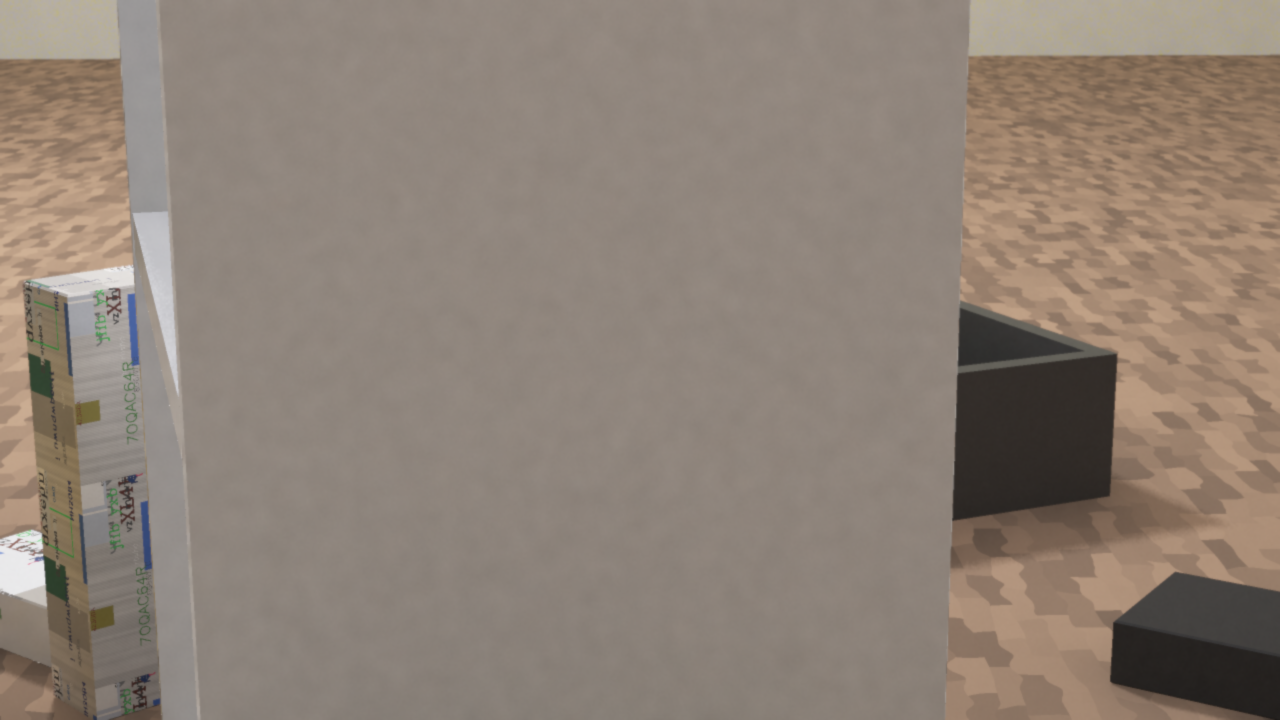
Say the depth of point (945, 604).
Approximately 48.3 cm.
Say the depth of point (372, 362).
Approximately 43.1 cm.
How much is the distance from point (372, 362) to point (945, 604)?
Approximately 15.0 cm.
At what distance from the camera does point (40, 643) appear?
Approximately 82.5 cm.
How much distance separates the camera from point (1181, 503)?
Approximately 103.2 cm.
Depth to point (52, 590), please.
Approximately 78.1 cm.
What's the z-distance of point (592, 682) from the camera?
Approximately 46.2 cm.
How far into the scene is point (657, 274), counting from the camera?
Approximately 44.4 cm.
